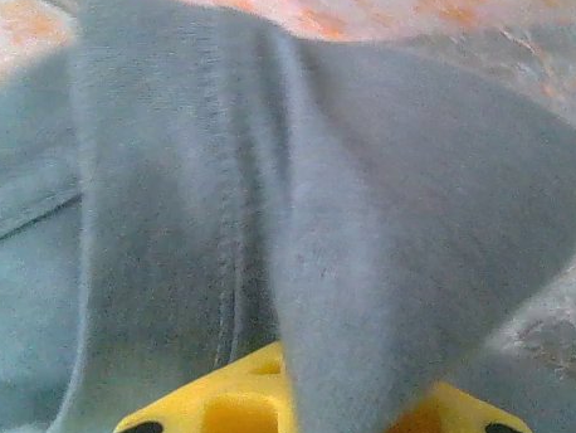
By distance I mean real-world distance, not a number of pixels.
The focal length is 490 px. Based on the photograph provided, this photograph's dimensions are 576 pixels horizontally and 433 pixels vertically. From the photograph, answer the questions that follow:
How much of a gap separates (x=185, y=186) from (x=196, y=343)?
32 millimetres

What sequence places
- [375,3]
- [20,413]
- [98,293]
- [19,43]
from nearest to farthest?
[98,293], [20,413], [375,3], [19,43]

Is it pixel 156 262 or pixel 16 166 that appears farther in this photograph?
pixel 16 166

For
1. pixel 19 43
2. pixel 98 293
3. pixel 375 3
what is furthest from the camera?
pixel 19 43

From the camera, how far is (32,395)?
0.120 meters

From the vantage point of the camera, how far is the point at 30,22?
575 mm

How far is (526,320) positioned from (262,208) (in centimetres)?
24.5

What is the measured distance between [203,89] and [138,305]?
48mm

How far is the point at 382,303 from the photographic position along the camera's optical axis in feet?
0.223

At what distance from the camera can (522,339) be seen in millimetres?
283

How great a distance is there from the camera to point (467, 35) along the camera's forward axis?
36.7 cm

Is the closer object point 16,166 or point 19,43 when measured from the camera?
point 16,166

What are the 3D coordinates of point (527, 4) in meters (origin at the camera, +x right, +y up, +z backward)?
(0.161, 0.143, -0.311)

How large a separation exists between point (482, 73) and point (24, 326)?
13.12 inches

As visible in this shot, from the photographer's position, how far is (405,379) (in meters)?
0.064

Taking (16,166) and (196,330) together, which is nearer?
(196,330)

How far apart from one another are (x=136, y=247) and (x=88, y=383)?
3.0 cm

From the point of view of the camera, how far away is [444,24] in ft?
1.228

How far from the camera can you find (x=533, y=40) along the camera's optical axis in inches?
12.73

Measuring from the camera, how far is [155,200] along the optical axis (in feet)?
0.343

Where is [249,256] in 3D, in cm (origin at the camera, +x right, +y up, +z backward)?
(-0.7, -0.8, -9.8)

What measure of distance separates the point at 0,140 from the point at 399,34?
36.3 centimetres

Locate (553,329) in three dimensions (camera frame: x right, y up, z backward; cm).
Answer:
(15.1, -6.4, -27.1)
